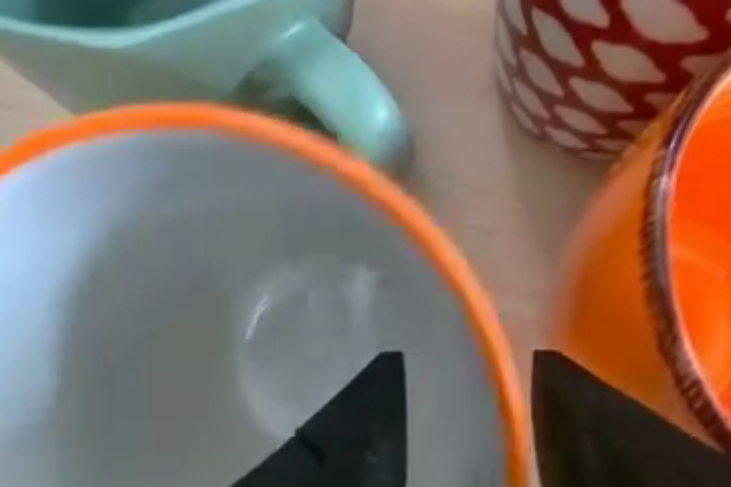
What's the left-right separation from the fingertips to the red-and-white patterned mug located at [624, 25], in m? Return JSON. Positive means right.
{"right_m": 0.030}
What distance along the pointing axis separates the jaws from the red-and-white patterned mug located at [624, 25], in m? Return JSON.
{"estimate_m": 0.041}
